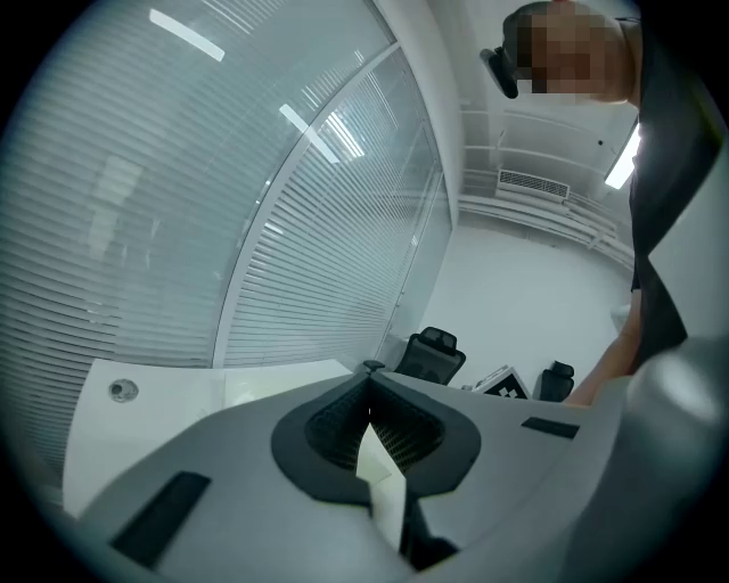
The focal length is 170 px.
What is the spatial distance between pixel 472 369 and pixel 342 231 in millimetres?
2219

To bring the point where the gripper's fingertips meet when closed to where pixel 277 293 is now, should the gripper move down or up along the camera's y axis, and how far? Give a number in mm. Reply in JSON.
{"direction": "up", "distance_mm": 44}

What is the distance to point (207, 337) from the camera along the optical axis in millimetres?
346

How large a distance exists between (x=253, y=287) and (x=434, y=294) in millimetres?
2154

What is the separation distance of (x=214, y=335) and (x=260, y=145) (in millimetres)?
503

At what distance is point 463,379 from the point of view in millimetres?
1846

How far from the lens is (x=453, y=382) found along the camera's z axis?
188.3cm

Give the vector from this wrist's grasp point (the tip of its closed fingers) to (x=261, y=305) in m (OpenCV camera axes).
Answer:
(-0.317, -0.008, 0.353)

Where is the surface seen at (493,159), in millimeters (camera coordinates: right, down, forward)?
(1688, -1726, 1622)

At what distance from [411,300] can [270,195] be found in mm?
1398

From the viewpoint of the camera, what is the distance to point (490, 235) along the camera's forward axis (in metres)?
2.044

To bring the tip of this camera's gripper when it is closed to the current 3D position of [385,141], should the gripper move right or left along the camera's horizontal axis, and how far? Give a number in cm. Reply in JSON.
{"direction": "right", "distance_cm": 8.5}

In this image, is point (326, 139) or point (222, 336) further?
point (326, 139)

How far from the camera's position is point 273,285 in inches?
18.90

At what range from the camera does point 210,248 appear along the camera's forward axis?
310mm

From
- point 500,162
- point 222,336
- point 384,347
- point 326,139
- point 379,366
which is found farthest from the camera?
point 500,162

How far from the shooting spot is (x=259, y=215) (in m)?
0.373

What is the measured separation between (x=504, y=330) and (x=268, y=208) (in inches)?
98.70

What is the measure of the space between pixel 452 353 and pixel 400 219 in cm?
108.7

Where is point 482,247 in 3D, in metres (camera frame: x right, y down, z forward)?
(1.598, -0.587, 2.059)

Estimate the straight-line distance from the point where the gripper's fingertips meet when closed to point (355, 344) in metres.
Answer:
0.917

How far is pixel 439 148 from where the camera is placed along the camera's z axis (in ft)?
3.503

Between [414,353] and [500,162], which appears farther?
[500,162]

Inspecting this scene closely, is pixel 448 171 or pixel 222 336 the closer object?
pixel 222 336

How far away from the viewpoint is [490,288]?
1.927m

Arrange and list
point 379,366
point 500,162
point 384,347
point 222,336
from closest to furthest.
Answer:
point 222,336, point 379,366, point 384,347, point 500,162

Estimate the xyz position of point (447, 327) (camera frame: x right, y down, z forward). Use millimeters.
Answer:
(1043, 477, 2060)
